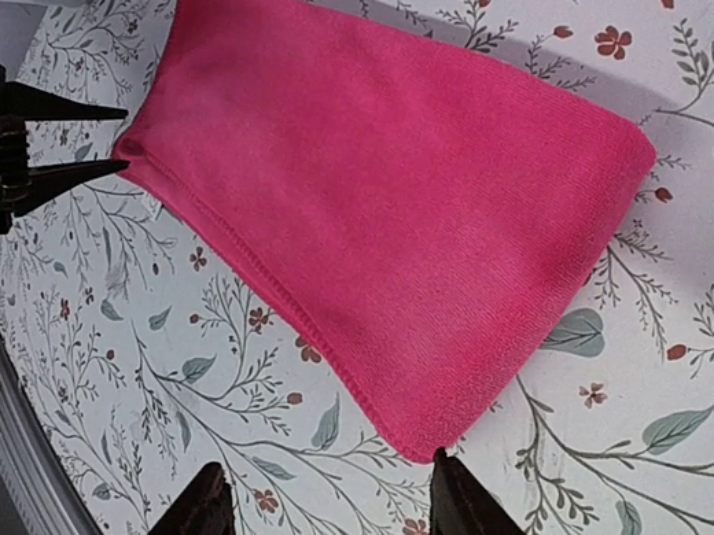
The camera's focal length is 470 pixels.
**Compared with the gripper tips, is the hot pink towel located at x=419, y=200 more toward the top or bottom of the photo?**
top

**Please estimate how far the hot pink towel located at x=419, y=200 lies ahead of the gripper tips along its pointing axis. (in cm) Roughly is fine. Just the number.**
12

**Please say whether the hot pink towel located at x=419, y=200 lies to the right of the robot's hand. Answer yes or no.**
yes

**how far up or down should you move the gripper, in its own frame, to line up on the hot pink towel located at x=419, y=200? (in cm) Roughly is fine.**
up 2

